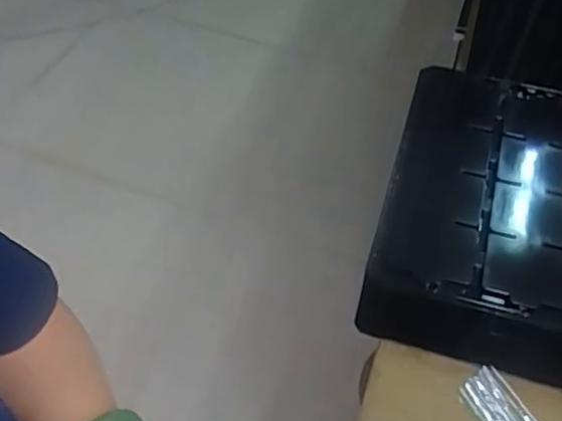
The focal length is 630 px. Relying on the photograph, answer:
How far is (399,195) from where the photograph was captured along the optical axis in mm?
740

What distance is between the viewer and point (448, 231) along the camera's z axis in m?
0.704

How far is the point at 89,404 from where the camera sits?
374 mm

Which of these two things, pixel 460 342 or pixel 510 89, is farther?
pixel 510 89

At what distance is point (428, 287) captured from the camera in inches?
25.88

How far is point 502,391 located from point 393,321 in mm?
146

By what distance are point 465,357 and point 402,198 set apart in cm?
19.8

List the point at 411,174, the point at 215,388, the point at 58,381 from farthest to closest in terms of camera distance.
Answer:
the point at 215,388, the point at 411,174, the point at 58,381

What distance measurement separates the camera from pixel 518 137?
0.762 m

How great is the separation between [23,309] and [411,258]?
43.2cm

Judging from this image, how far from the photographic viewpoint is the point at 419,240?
692 millimetres

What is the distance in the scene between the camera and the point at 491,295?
25.71 inches

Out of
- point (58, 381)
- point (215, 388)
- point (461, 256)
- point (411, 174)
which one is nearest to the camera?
point (58, 381)

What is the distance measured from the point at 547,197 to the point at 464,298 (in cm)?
17.4

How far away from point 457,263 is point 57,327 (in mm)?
425

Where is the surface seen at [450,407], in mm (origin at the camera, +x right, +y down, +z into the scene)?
(192, 222, 701)

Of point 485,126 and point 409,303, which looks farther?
point 485,126

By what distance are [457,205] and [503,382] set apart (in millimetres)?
211

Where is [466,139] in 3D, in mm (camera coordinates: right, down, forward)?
(235, -90, 780)

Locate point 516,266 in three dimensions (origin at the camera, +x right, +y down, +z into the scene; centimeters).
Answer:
(25.6, 6.1, 66.9)

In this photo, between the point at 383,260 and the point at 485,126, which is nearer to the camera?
the point at 383,260

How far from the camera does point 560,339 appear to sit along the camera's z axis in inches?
24.88

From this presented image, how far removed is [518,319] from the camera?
2.103ft
